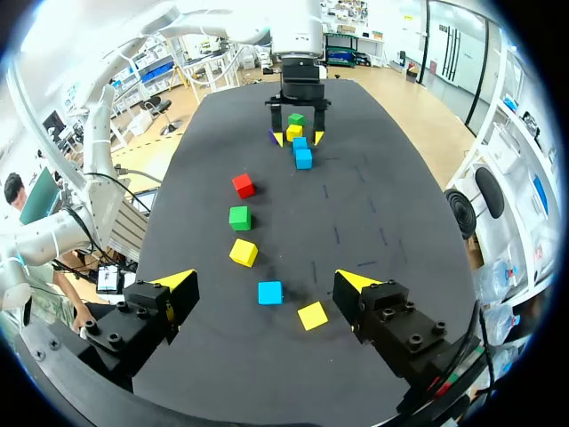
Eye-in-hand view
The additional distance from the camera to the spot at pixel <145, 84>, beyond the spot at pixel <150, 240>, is 2.66 meters.
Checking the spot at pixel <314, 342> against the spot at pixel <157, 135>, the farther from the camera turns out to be the spot at pixel <157, 135>.
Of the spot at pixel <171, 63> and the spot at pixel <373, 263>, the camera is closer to the spot at pixel <373, 263>.
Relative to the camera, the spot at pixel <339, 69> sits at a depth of 2.84 meters.
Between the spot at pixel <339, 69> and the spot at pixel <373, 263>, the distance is 4.01 meters.
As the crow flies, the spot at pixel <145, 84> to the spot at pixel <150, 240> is 4.90 meters.
